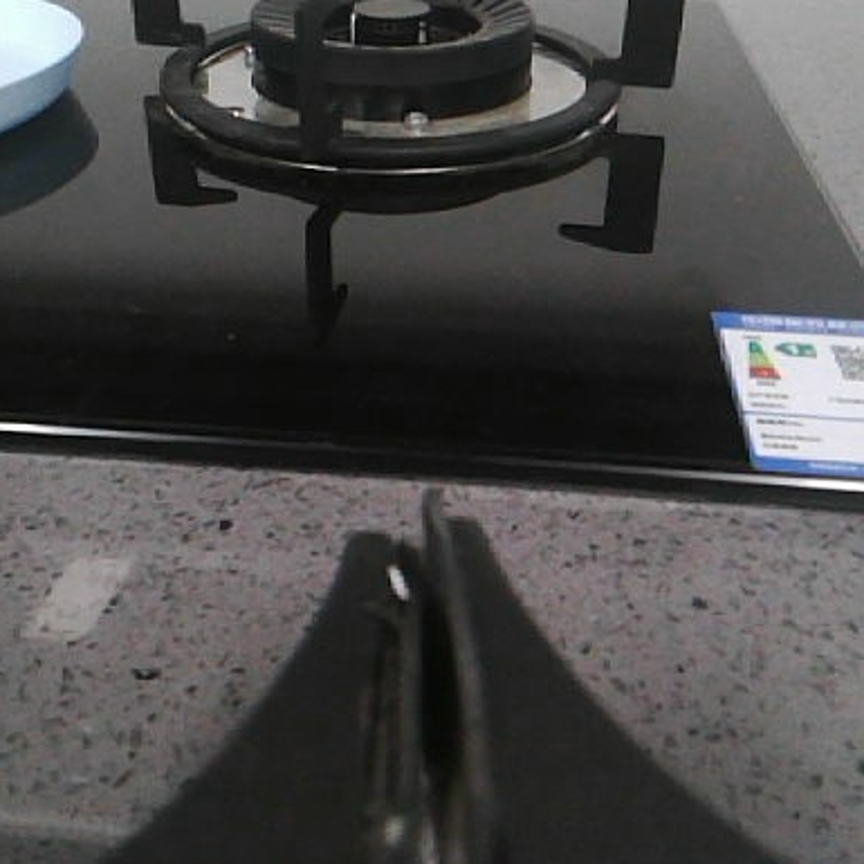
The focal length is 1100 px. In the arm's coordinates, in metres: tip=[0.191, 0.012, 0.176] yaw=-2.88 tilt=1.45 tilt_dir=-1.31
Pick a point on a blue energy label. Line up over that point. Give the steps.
Blue energy label: at (842, 396)
Spot straight below the gripper: below the picture
Offset right in the picture ≈ 0.097 m
Offset up in the picture ≈ 0.126 m
Picture right, in the arm's axes = (cos(yaw), sin(yaw)) = (cos(-2.88), sin(-2.88)) = (-0.966, -0.259)
Picture up, in the arm's axes = (-sin(yaw), cos(yaw)) = (0.259, -0.966)
Move = offset right × picture right + offset up × picture up = 0.097 × (-0.966, -0.259) + 0.126 × (0.259, -0.966) = (-0.061, -0.147) m
Goal = tip + move = (0.191, 0.012) + (-0.061, -0.147) = (0.130, -0.135) m
Length of the move = √((-0.061)² + (-0.147)²) = 0.159 m
Lined up already (within 0.02 m)? 0.159 ≥ 0.02, so no
